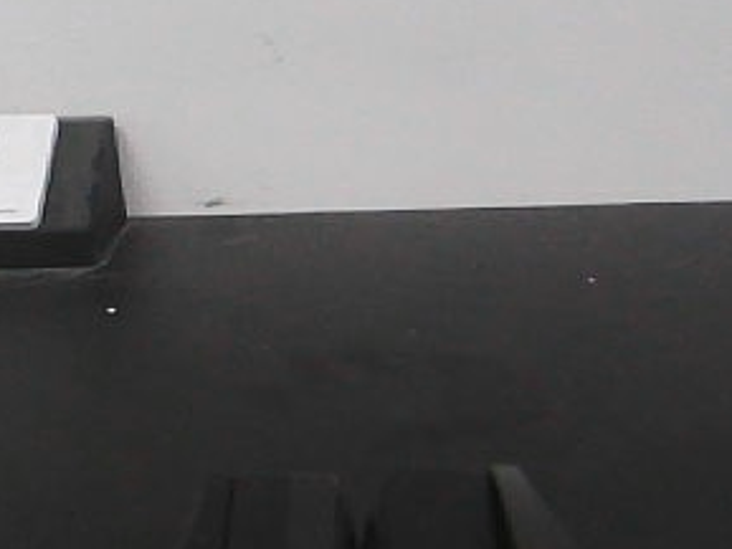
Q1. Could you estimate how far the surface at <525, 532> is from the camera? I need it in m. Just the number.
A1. 0.103

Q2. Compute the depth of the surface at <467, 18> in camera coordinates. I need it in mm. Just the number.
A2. 734

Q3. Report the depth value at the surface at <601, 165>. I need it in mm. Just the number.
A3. 763

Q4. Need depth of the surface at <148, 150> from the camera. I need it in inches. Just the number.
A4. 30.3

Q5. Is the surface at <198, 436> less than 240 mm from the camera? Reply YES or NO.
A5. NO.

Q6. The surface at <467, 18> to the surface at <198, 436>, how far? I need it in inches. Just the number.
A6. 12.7

